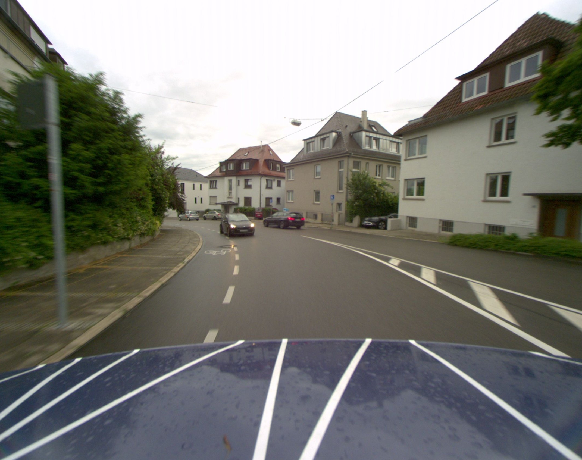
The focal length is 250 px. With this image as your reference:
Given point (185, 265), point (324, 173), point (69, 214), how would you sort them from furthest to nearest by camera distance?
point (324, 173) > point (185, 265) > point (69, 214)

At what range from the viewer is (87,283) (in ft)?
17.8

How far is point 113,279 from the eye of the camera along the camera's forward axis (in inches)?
233

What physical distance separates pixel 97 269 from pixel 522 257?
14326 mm

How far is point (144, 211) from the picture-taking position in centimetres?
1118

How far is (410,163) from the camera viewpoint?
60.9 feet

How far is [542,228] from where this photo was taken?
39.4ft

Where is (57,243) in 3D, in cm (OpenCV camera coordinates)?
(-515, 28, 534)

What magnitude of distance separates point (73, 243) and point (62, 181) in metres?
1.65

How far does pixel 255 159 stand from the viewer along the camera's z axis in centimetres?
4117

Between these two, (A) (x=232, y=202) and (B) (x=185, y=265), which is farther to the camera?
(A) (x=232, y=202)

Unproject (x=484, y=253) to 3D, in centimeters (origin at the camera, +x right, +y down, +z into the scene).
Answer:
(828, 98, 1094)

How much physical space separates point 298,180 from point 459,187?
65.5 feet

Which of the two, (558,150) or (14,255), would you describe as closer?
(14,255)

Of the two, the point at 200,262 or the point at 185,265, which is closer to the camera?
the point at 185,265

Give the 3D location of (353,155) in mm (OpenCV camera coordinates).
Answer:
(6259, -7488, 24660)

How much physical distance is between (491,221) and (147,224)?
58.2ft

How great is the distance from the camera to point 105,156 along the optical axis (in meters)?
5.82

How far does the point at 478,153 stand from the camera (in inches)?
561

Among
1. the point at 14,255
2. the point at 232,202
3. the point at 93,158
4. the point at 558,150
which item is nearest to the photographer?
the point at 14,255

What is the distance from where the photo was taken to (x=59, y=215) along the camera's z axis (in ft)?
19.8

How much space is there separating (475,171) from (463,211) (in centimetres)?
242

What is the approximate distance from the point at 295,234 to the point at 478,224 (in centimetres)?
1079
